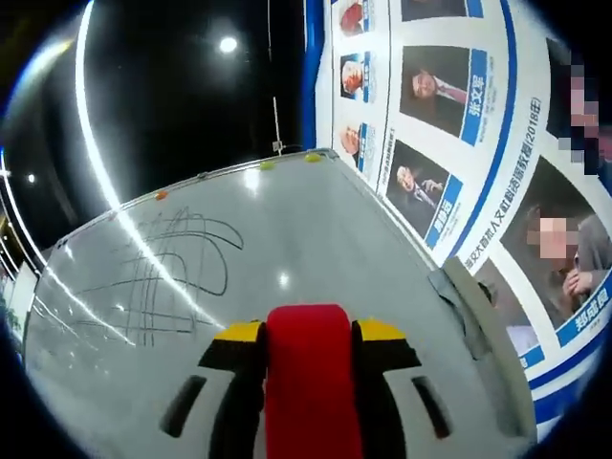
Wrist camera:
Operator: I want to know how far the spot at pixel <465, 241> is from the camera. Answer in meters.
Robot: 0.289 m
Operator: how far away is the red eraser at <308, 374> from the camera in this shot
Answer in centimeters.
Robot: 8.0 cm
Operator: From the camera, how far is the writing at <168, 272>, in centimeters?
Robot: 16.9 cm
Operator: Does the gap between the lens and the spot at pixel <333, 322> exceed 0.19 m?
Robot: no
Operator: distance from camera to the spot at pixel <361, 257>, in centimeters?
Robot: 17.1 cm
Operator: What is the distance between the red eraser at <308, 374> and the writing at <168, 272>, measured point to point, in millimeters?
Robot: 172 mm
